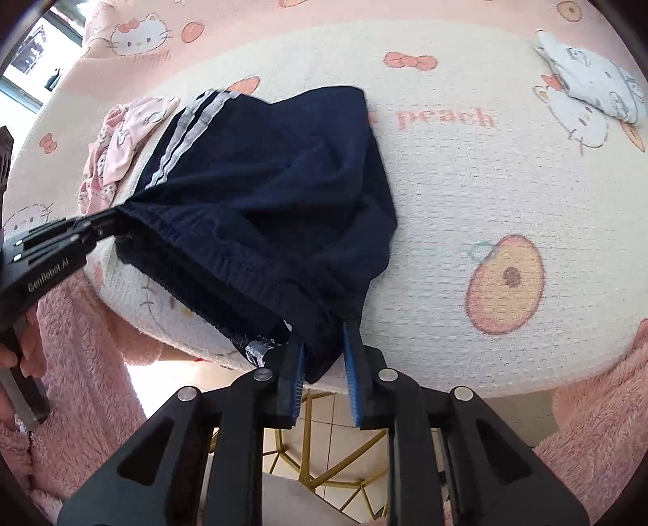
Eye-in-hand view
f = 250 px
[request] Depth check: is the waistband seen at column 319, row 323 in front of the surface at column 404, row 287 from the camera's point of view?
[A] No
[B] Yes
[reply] [B] Yes
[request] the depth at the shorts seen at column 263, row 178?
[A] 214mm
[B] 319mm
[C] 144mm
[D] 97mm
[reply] [C] 144mm
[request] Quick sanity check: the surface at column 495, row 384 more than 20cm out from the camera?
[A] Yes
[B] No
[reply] [B] No
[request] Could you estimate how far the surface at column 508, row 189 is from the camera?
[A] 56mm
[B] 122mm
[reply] [B] 122mm
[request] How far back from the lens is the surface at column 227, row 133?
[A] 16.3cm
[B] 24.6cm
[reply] [A] 16.3cm
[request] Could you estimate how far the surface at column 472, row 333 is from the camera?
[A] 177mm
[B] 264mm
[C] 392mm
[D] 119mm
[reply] [D] 119mm
